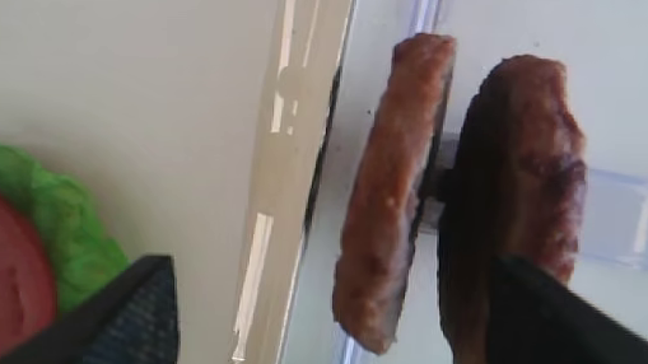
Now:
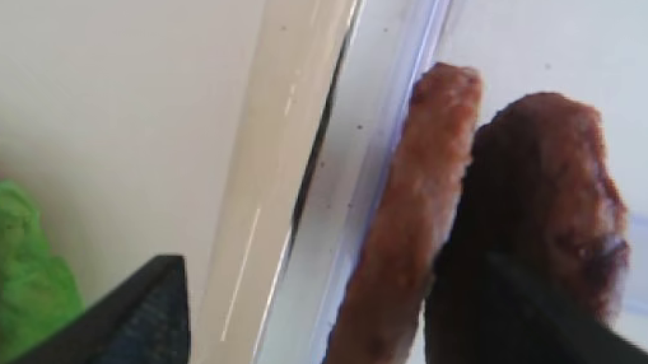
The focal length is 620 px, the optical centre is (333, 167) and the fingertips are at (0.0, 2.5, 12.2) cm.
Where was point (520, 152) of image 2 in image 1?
[497, 105]
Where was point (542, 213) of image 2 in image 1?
[513, 147]
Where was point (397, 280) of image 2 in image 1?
[385, 203]
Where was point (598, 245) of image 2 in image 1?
[556, 162]
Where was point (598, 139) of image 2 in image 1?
[560, 83]
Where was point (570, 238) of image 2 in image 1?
[531, 159]
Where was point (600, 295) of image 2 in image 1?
[560, 205]
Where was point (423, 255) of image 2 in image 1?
[405, 179]
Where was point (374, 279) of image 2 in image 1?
[365, 204]
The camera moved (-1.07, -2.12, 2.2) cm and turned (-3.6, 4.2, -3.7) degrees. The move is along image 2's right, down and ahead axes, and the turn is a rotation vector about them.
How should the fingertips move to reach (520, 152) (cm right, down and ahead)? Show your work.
In image 1: (497, 105)
Lens distortion: small
Without the rotation = (497, 105) rotated by (3.6, -4.2, 3.7) degrees = (455, 76)
Parallax in y = 76 - 152 = -76 px
Pixels from centre = 76 - 167 = -91 px
Depth = (focal length * move down - pixels from centre * move ahead) / parallax = (620 * (-2.12) - (-91) * 2.2) / (-76) = (-1314.4 - (-200.2)) / (-76) = -1114.2 / (-76) = 14.7 cm
Right of the camera = (x - centre x) * depth / focal length = (520 - 333) * 14.7 / 620 = 4.4 cm
Down from the camera = (y - centre y) * depth / focal length = (152 - 167) * 14.7 / 620 = -0.4 cm
Offset = (right, down, depth) - fingertips = (4.4, -0.4, 14.7) - (0.0, 2.5, 12.2) = (4.4, -2.9, 2.5) cm
Would the fingertips close on that exact spot? no
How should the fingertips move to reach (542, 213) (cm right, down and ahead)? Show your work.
In image 1: (513, 147)
Lens distortion: small
Without the rotation = (513, 147) rotated by (3.6, -4.2, 3.7) degrees = (467, 119)
Parallax in y = 119 - 213 = -94 px
Pixels from centre = 119 - 167 = -48 px
Depth = (focal length * move down - pixels from centre * move ahead) / parallax = (620 * (-2.12) - (-48) * 2.2) / (-94) = (-1314.4 - (-105.6)) / (-94) = -1208.8 / (-94) = 12.9 cm
Right of the camera = (x - centre x) * depth / focal length = (542 - 333) * 12.9 / 620 = 4.3 cm
Down from the camera = (y - centre y) * depth / focal length = (213 - 167) * 12.9 / 620 = 1.0 cm
Offset = (right, down, depth) - fingertips = (4.3, 1.0, 12.9) - (0.0, 2.5, 12.2) = (4.3, -1.5, 0.7) cm
Would the fingertips close on that exact spot? maybe
